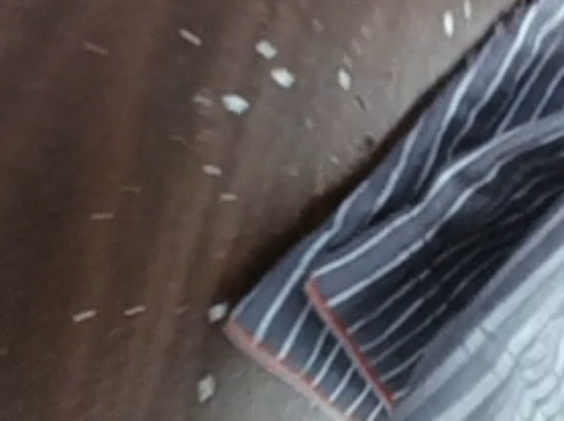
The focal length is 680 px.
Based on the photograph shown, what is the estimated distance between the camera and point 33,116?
140 millimetres

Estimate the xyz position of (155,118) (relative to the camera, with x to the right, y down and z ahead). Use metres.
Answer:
(-0.028, -0.020, 0.146)

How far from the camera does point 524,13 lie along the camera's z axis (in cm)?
16.2

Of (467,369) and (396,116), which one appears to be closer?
(467,369)

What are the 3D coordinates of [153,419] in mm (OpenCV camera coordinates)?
(-30, 49, 154)

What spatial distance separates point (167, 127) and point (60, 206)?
0.029 meters

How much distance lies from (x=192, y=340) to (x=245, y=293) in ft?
0.053

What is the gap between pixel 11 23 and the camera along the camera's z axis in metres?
0.137

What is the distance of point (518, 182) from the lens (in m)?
0.147

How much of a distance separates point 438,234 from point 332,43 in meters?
0.050

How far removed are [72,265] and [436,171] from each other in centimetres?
8.6

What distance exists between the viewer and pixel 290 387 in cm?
16.0

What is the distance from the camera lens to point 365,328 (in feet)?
0.480

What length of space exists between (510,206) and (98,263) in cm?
9.2

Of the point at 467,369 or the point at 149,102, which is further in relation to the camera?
the point at 149,102

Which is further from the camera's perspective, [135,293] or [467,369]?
[135,293]

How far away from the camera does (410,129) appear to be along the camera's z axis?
159 millimetres

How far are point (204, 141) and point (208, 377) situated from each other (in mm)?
54

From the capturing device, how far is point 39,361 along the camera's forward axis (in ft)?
0.481

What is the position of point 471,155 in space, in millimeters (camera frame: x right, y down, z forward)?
(42, -12, 146)

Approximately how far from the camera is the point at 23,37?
138 mm
